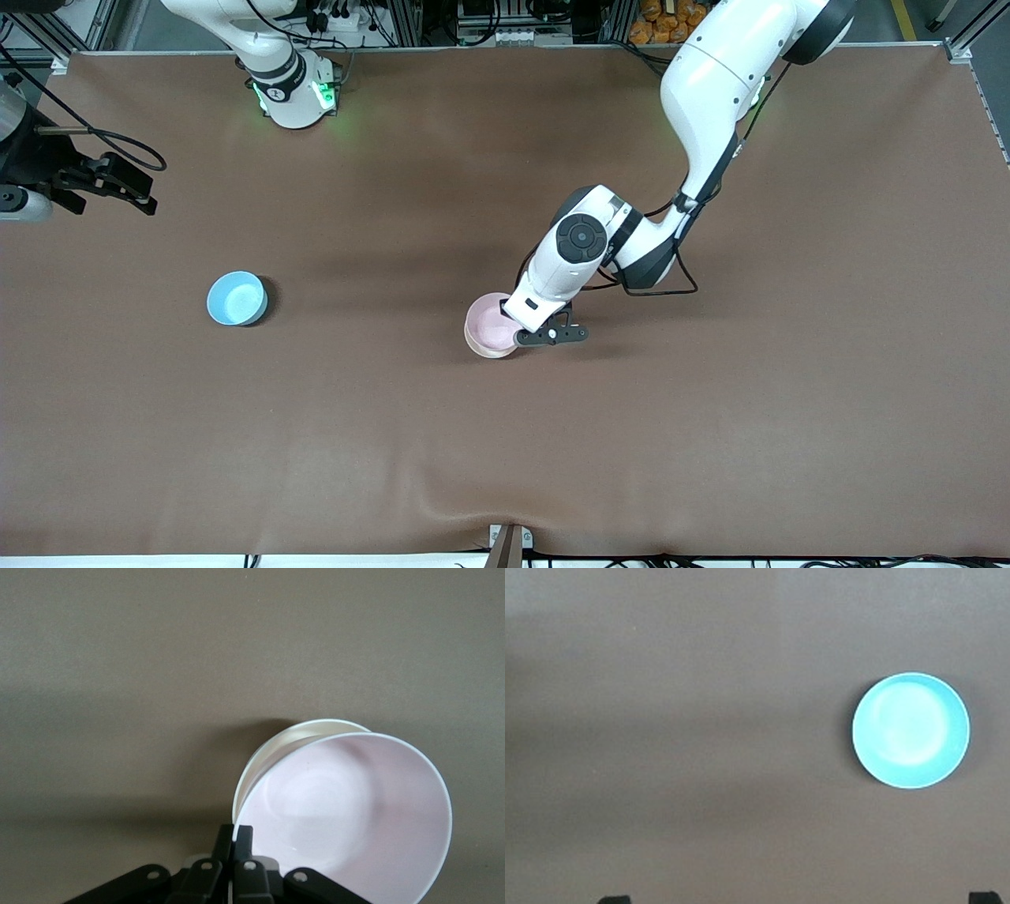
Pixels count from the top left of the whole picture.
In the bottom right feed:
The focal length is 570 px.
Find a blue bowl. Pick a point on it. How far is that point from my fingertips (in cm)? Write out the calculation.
Where the fingertips would meet: at (801, 903), depth ≈ 16.4 cm
Blue bowl: at (910, 730), depth ≈ 60.9 cm
Ahead = object depth − fingertip depth = 60.9 − 16.4 = 44.5 cm
Right of the fingertips ≈ 8.8 cm
Down from the fingertips ≈ -2.4 cm
Total distance = √(ahead² + right² + down²) = √(44.5² + 8.8² + (-2.4)²) = 45.4 cm
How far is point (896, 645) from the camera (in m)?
0.609
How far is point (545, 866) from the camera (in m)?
0.636
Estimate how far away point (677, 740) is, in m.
0.621
